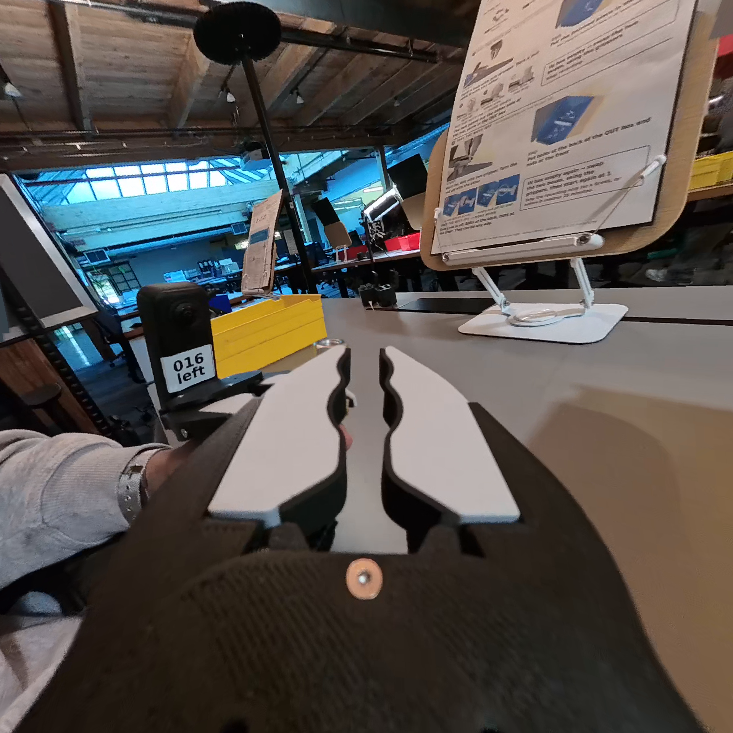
### Depth estimate for point [250, 233], please.
1523 mm

### So how far away from us is point [111, 483] in this picture?
250 mm

### Find the distance between point [269, 660] and the camera.
42 mm

### Calculate the distance from point [108, 30] to point [269, 660].
5407 mm

